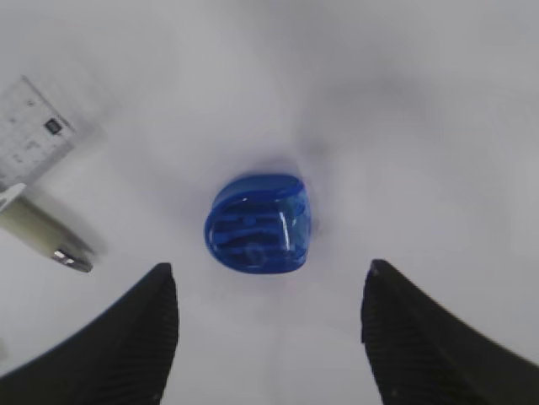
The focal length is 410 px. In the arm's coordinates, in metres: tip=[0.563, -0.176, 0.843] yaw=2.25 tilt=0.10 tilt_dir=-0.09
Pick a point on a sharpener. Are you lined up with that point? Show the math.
Sharpener: pixel (257, 223)
Where the gripper would land: (272, 210)
Offset right in the picture: about -0.006 m
Offset up in the picture: about -0.007 m
Picture right, in the arm's axes = (cos(yaw), sin(yaw)) = (cos(2.25), sin(2.25)) = (-0.628, 0.778)
Picture up, in the arm's axes = (-sin(yaw), cos(yaw)) = (-0.778, -0.628)
Move = offset right * picture right + offset up * picture up = -0.006 * (-0.628, 0.778) + (-0.007) * (-0.778, -0.628) = (0.009, 0.000) m
Target = tip + move = (0.563, -0.176) + (0.009, 0.000) = (0.572, -0.176) m
Length of the move = sqrt(0.009^2 + 0.000^2) = 0.009 m
Lined up (within 0.02 m)? 0.009 < 0.02, so yes
